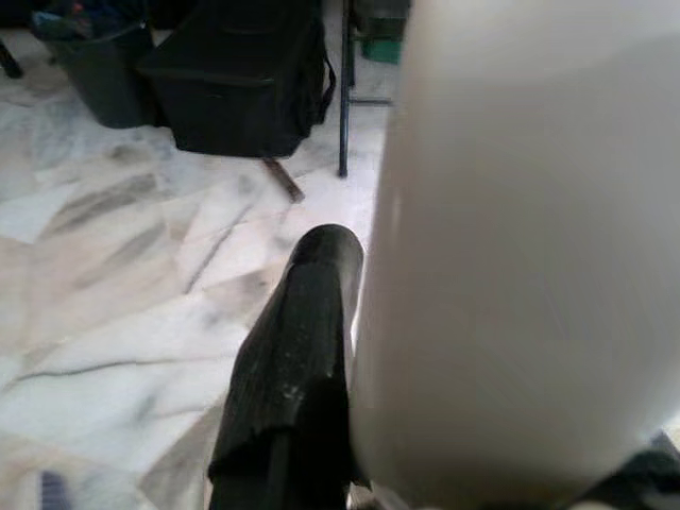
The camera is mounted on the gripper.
Find the real distance, not the image one, between the point at 117,27 and the point at 570,475. Answer in inches.
My estimate is 50.9 inches.
Which has the larger distance to the camera, the point at 152,330 or the point at 390,415?
The point at 152,330 is the more distant one.
depth check: the point at 570,475 vs the point at 83,163, which is farther
The more distant is the point at 83,163.
What's the depth of the point at 117,27 in this frame? Answer in inches.
Somewhere near 41.8 inches.
If I'm looking through this camera, how far away is the point at 480,19? Answer in inches.
That's 2.2 inches.
Quick one: depth of the point at 215,97? Answer in inches.
It's roughly 39.6 inches from the lens.
